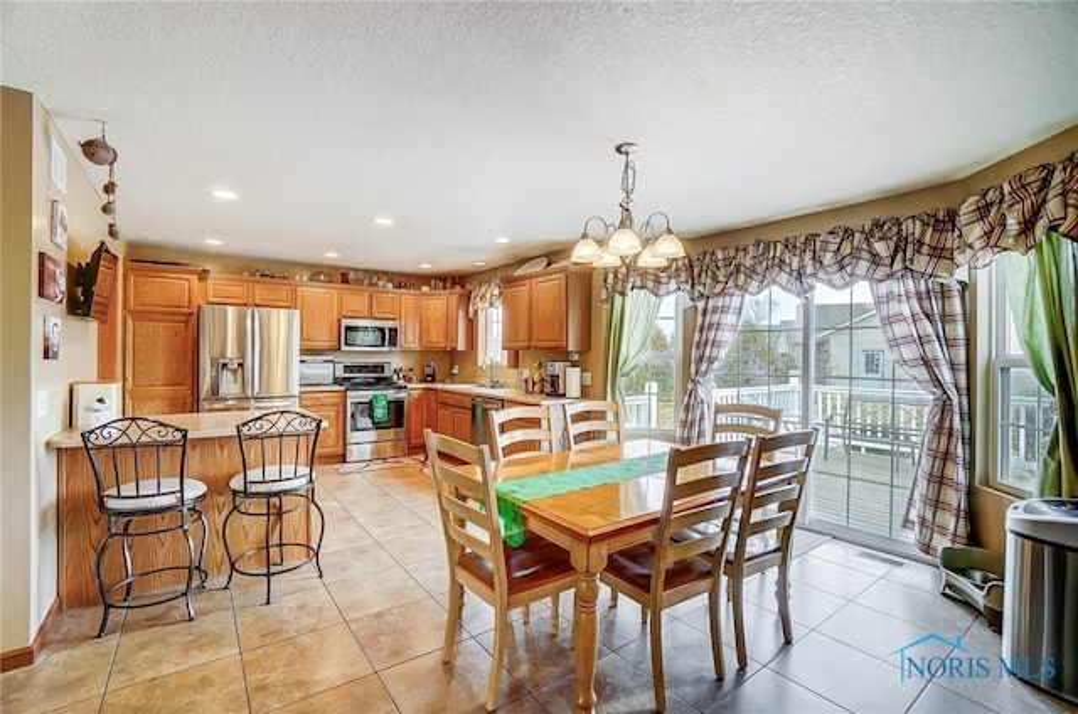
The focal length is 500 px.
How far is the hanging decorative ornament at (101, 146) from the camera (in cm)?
241.3
